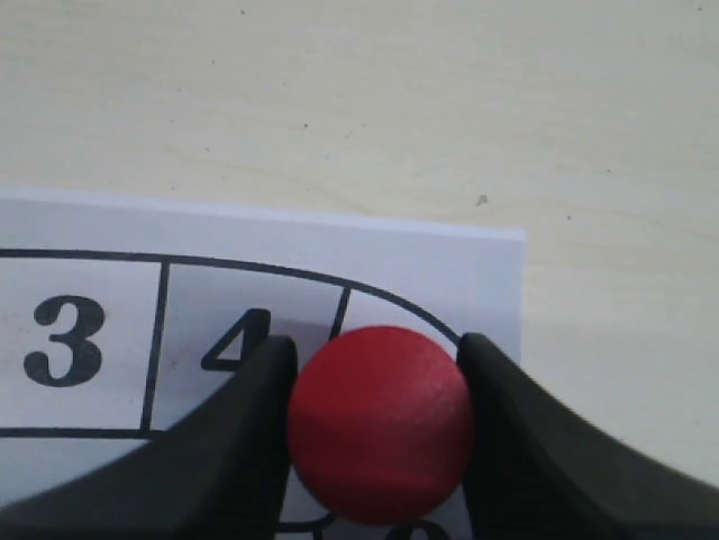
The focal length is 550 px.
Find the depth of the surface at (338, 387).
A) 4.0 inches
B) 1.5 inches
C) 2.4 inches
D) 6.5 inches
A
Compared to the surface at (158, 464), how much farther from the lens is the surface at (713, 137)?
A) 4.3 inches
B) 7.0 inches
A
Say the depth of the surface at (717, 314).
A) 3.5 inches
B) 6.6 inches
B
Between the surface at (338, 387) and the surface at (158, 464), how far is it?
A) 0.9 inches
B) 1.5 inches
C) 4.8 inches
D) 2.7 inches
B
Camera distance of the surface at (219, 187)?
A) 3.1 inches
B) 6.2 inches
B
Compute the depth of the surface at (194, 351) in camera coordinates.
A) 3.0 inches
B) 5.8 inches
B
